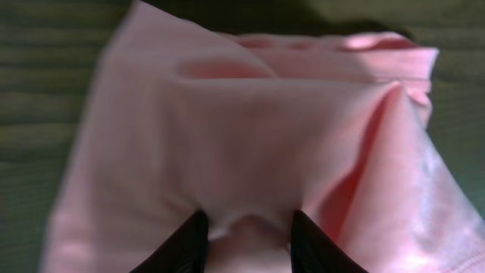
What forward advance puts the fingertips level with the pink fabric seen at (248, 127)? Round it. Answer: 3 cm.
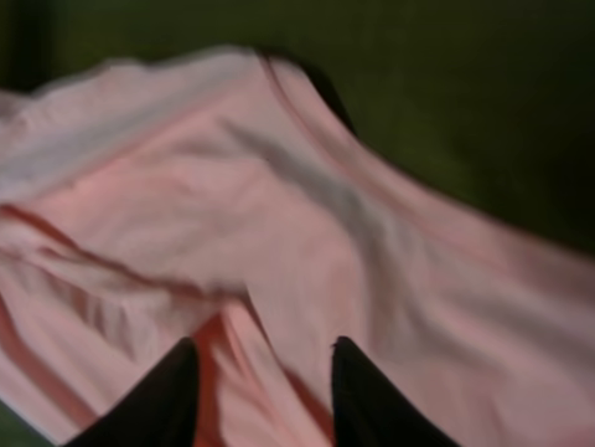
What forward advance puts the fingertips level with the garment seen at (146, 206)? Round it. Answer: 20 cm.
